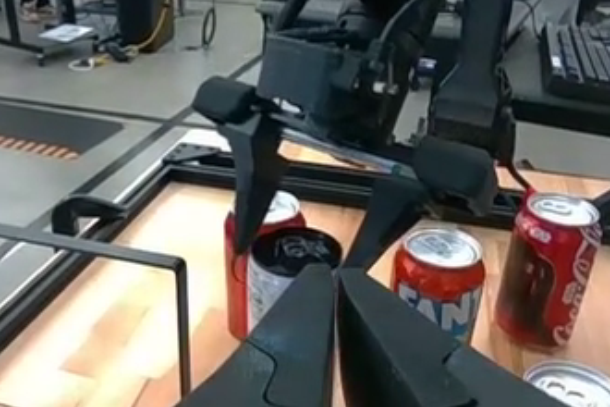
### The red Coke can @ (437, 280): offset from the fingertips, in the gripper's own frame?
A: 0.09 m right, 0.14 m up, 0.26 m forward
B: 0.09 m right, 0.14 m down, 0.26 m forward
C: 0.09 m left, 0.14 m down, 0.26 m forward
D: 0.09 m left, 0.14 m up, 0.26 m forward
B

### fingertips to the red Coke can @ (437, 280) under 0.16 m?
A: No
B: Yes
A

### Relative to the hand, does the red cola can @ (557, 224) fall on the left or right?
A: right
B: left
A

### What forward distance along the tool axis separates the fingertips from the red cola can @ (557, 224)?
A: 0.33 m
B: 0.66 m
A

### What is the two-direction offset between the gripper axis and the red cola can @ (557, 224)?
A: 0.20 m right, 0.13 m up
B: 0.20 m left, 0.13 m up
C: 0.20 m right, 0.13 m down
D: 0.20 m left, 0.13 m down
C

